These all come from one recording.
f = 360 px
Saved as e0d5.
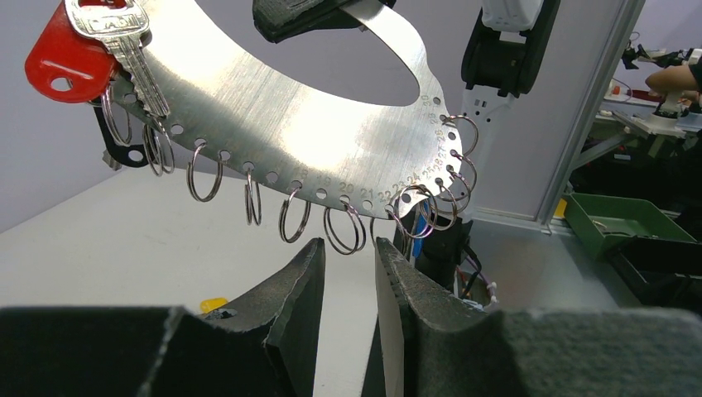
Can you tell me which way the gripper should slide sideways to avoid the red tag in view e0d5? right
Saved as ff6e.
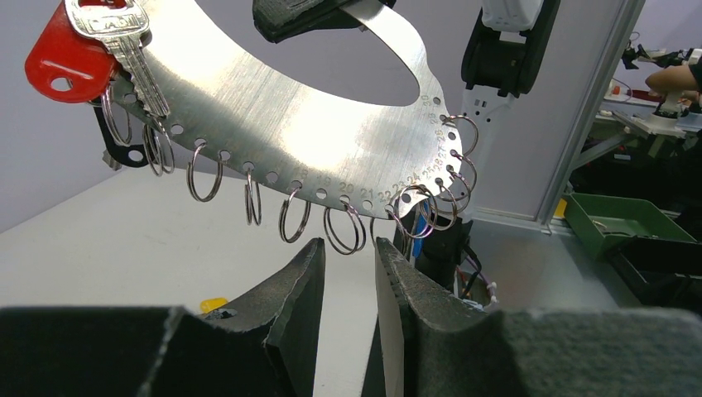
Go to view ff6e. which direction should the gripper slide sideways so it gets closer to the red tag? left
